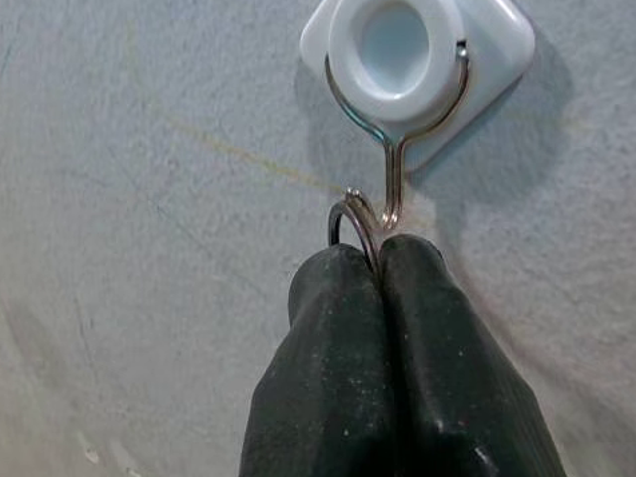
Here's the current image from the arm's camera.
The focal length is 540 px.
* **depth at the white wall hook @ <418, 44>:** 0.102 m.
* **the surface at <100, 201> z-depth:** 0.195 m.
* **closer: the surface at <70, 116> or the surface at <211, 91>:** The surface at <211, 91>.
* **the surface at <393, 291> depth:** 0.087 m.
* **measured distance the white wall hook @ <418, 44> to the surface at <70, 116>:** 0.133 m.
